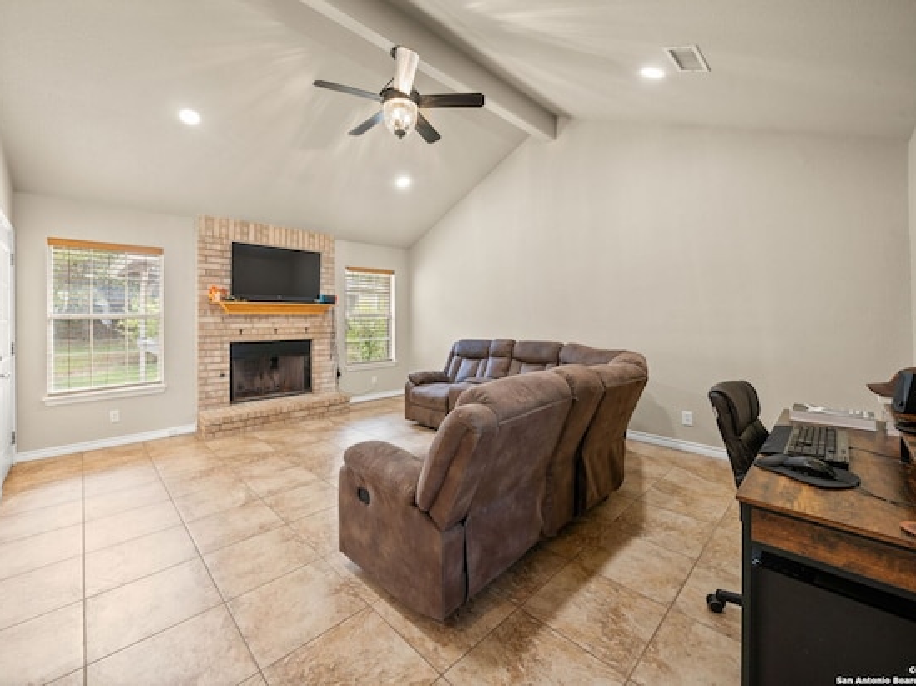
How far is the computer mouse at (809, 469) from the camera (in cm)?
144.0
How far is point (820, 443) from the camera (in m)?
1.745
